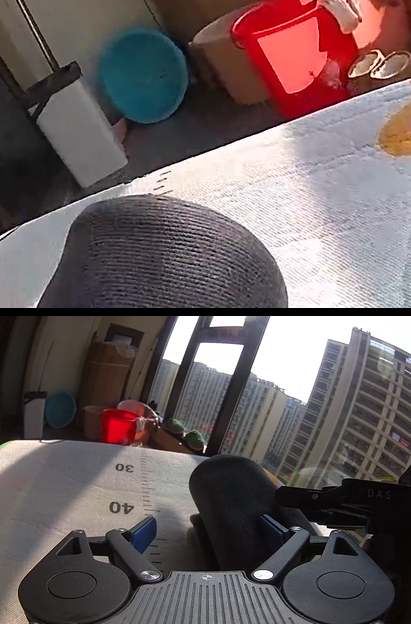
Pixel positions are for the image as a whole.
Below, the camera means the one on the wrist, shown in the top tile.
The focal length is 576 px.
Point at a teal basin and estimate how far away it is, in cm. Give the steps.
Pixel: (143, 72)
Endpoints: (109, 41), (177, 109)
Size in pixels = √((177 − 109)² + (109 − 41)²) = 96 px
Physical size ≈ 37.0 cm
Distance from the camera = focal length × physical size / size in pixels = 576 × 37.0 / 96 = 222.0 cm
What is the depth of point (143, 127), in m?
2.167
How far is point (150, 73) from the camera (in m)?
2.122
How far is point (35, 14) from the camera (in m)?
2.156
